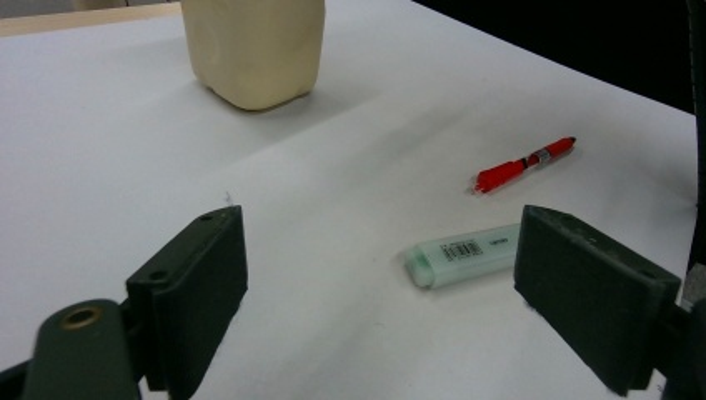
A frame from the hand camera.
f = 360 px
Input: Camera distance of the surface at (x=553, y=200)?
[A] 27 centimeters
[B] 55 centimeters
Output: A
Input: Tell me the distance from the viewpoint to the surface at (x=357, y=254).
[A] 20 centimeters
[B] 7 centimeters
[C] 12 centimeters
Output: A
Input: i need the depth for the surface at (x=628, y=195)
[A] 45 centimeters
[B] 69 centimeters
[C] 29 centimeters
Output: C
